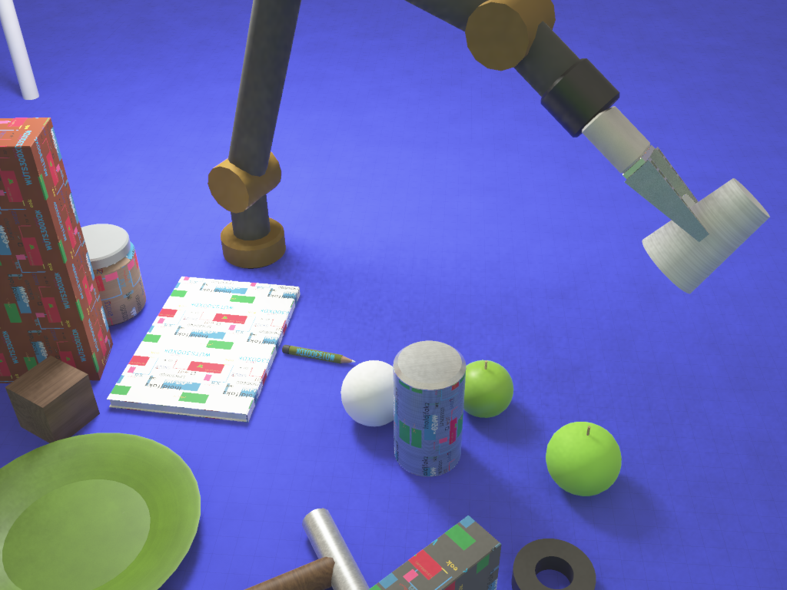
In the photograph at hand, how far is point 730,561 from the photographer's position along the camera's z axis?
2.372 ft

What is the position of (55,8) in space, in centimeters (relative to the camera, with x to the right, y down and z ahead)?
(-78.5, -66.7, 193.3)

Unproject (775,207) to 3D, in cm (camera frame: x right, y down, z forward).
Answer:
(54.9, -12.5, 119.4)

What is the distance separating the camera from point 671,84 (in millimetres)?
1548

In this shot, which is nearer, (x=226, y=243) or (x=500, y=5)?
(x=500, y=5)

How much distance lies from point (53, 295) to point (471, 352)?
1.477 ft

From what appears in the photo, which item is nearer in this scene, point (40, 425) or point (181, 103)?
point (40, 425)

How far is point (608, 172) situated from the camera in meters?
1.282

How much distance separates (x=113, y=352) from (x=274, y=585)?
0.393 meters

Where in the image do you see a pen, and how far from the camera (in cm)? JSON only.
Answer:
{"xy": [315, 354], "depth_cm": 93.3}

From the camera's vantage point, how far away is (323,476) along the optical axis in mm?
802

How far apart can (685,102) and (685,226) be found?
838 millimetres

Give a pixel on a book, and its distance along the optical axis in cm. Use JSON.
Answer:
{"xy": [207, 349], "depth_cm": 93.5}

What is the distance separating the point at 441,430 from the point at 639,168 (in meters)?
0.293

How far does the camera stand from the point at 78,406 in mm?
842

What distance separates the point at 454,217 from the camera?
1181 mm

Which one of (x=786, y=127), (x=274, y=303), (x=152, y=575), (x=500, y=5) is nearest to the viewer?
(x=152, y=575)

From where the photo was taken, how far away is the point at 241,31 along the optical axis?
5.901 ft

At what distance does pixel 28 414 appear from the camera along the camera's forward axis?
82.9cm
